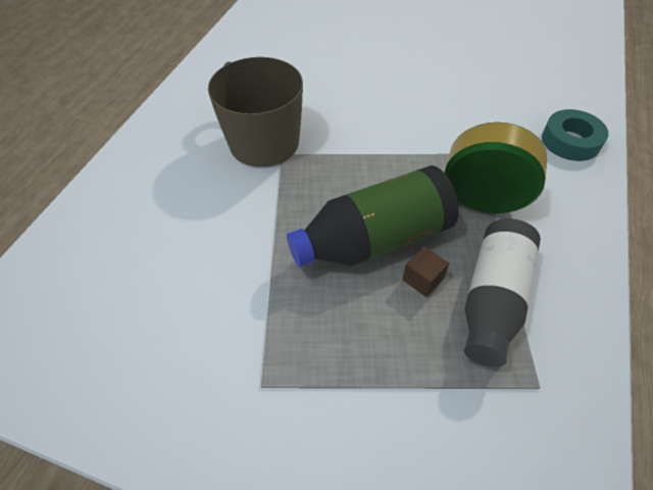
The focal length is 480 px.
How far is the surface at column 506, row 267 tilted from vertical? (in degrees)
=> 84
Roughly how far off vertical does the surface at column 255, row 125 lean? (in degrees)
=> 5
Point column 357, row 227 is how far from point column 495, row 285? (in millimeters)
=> 113
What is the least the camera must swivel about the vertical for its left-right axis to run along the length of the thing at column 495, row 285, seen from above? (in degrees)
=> 68
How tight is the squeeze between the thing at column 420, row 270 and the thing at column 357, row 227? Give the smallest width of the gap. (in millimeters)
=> 9
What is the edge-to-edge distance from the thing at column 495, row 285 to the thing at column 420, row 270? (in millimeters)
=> 21
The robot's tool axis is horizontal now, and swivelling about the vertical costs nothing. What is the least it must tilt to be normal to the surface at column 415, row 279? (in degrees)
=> 1
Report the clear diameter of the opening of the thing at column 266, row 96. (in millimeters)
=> 89
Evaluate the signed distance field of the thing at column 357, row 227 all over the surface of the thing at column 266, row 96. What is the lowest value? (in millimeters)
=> 96
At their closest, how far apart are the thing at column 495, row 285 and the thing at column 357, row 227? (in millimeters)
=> 26
